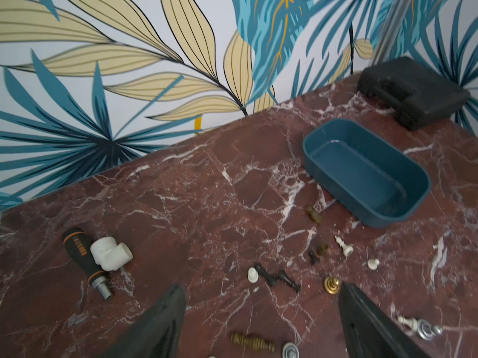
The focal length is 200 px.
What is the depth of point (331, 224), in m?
0.415
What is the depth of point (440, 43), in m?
0.579
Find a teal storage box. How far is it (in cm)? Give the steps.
Location: (378, 183)
Edge pixels: (337, 199), (388, 143)
Span in pixels = √((388 − 337)² + (199 − 143)²) = 76 px
Real span ≈ 17.1 cm
Distance = focal length × real span ÷ span in pixels = 200 × 17.1 ÷ 76 = 45.0 cm
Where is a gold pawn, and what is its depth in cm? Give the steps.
Location: (254, 343)
Edge pixels: (231, 339), (274, 347)
Span in pixels = √((274 − 231)² + (347 − 339)²) = 44 px
Real span ≈ 6.6 cm
Distance = focal length × real span ÷ span in pixels = 200 × 6.6 ÷ 44 = 30.0 cm
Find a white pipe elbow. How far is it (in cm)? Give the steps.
Location: (111, 255)
Edge pixels: (99, 239), (120, 267)
Span in pixels = √((120 − 99)² + (267 − 239)²) = 35 px
Real span ≈ 6.3 cm
Distance = focal length × real span ÷ span in pixels = 200 × 6.3 ÷ 35 = 36.0 cm
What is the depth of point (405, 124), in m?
0.556
